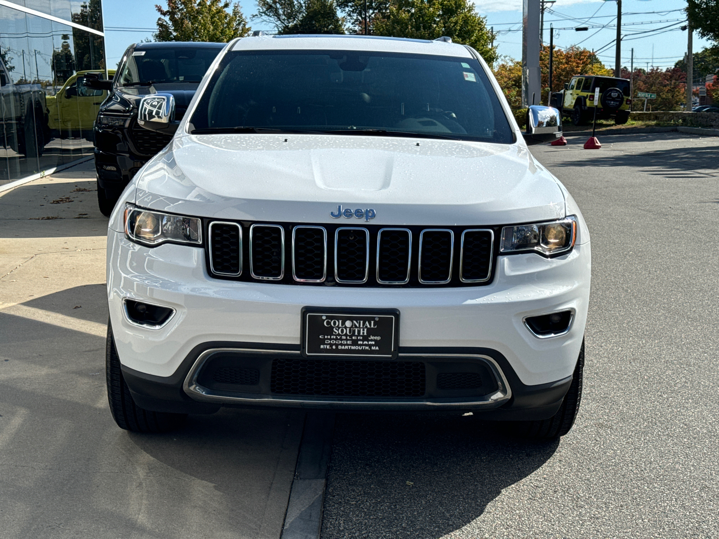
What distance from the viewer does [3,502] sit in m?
2.91

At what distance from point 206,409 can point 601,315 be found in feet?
11.4

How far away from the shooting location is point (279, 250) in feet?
9.37

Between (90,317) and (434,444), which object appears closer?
(434,444)

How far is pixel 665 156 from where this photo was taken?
19641 millimetres

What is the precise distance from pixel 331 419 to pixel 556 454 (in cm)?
107

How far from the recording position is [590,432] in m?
3.72

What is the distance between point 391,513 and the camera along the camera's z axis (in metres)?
2.95

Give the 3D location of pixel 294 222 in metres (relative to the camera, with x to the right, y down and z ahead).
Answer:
(-0.24, -0.17, 2.83)

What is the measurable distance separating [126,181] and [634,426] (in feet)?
20.9

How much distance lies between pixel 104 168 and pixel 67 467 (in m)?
5.91

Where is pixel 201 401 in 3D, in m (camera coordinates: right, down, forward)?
(-0.60, 0.50, 2.97)

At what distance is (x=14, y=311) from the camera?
5.39m

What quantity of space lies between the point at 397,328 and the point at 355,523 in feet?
2.41

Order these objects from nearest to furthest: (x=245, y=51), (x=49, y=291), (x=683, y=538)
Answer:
1. (x=683, y=538)
2. (x=245, y=51)
3. (x=49, y=291)

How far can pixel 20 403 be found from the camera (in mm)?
3854

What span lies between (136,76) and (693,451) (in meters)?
8.18

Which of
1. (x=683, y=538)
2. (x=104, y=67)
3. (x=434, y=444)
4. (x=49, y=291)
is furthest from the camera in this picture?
(x=104, y=67)

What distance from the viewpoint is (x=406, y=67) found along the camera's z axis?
4.46 meters

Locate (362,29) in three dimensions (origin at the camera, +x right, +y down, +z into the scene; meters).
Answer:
(0.31, -22.14, 72.62)

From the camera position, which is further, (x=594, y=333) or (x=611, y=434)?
(x=594, y=333)

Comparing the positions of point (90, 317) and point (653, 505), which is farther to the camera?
point (90, 317)

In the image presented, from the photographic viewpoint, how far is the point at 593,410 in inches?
157
